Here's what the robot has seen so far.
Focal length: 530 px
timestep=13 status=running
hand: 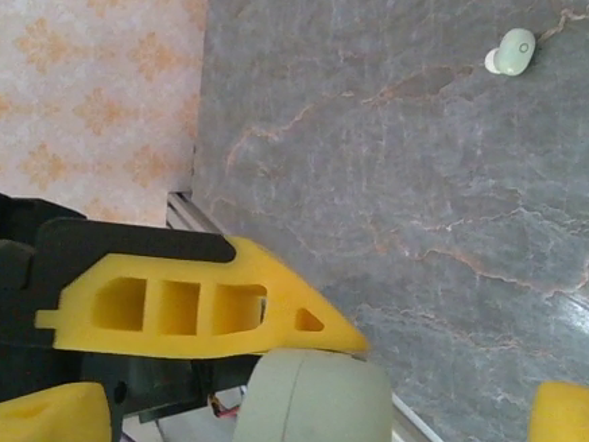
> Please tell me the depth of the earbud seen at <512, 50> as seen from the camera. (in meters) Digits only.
0.237
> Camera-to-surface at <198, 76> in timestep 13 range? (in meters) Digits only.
0.704
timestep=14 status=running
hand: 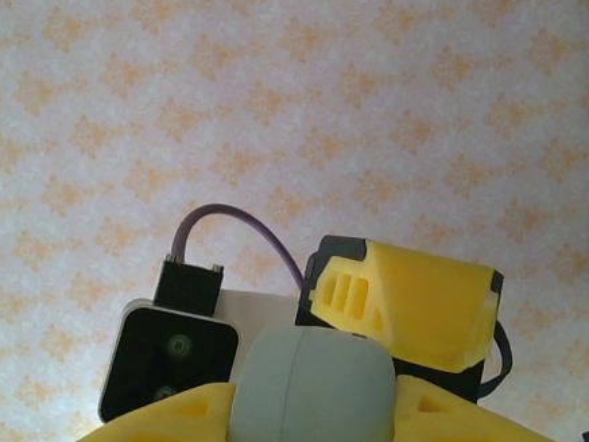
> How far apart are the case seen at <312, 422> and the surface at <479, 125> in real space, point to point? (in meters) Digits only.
0.670
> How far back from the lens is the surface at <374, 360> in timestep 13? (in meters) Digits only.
0.366
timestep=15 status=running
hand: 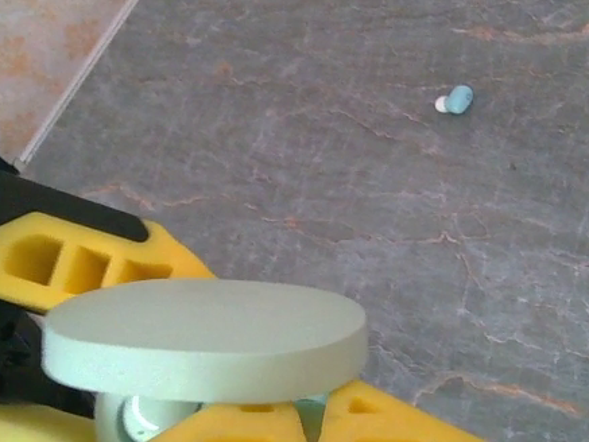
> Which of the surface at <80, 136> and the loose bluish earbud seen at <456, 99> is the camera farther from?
surface at <80, 136>
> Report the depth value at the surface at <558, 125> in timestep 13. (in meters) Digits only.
0.233
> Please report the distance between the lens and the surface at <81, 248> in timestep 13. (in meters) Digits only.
0.108
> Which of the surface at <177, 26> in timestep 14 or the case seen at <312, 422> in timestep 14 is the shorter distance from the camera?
case seen at <312, 422> in timestep 14
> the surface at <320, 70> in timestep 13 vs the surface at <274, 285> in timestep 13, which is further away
surface at <320, 70> in timestep 13
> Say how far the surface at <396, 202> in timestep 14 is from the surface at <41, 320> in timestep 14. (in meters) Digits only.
0.544
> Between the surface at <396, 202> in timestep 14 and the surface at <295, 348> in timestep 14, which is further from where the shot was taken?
surface at <396, 202> in timestep 14
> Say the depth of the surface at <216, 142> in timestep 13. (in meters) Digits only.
0.584
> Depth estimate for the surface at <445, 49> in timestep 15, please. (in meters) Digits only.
0.406
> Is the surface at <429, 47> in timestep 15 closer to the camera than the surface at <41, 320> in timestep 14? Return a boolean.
true
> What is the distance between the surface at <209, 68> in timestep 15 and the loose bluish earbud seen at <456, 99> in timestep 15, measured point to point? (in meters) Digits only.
0.252
